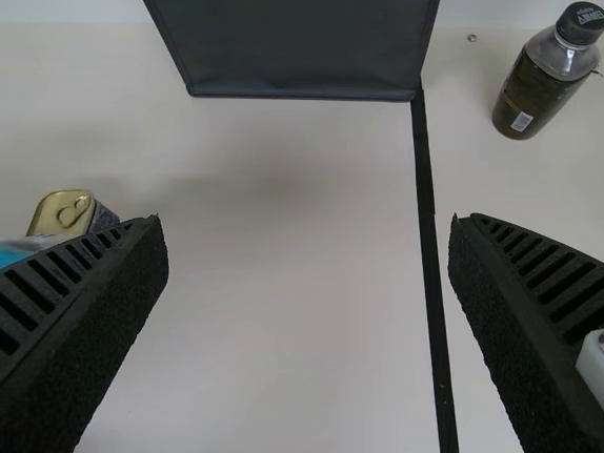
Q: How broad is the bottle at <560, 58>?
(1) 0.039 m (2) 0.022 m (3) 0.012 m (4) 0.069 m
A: (4) 0.069 m
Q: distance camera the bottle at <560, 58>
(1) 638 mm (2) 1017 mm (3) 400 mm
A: (3) 400 mm
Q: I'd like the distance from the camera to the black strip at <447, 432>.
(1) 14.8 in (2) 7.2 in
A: (1) 14.8 in
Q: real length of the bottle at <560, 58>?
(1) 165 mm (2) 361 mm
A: (1) 165 mm
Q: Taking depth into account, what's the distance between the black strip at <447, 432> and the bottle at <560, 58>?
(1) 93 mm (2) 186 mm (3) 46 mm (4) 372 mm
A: (4) 372 mm
